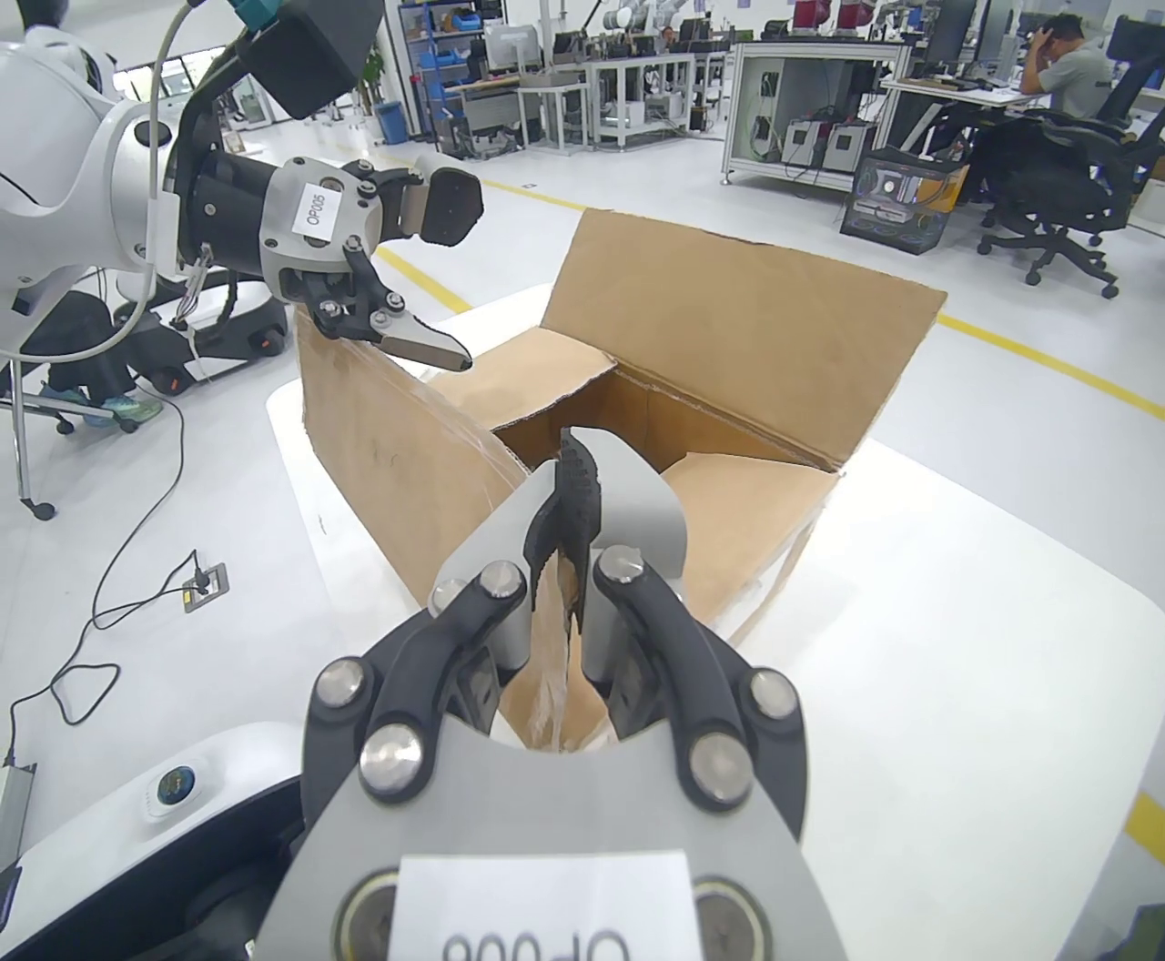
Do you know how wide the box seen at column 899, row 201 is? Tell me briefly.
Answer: Approximately 49.7 cm.
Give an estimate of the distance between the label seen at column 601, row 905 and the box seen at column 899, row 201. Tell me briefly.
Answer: roughly 307.6 cm
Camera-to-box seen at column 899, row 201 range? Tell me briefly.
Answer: Somewhere near 215.9 cm.
